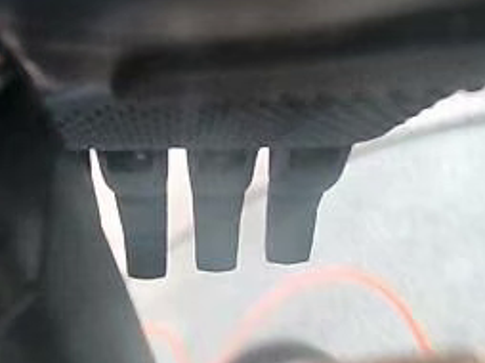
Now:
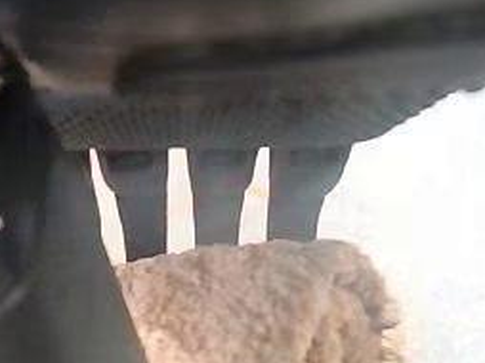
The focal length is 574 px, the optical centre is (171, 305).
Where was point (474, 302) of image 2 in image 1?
out of view
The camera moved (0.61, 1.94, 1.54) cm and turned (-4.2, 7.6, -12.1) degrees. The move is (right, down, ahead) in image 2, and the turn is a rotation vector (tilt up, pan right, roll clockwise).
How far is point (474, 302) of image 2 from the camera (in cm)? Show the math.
In image 1: out of view, so can't triangulate
Depth by eye: about 53.0 cm
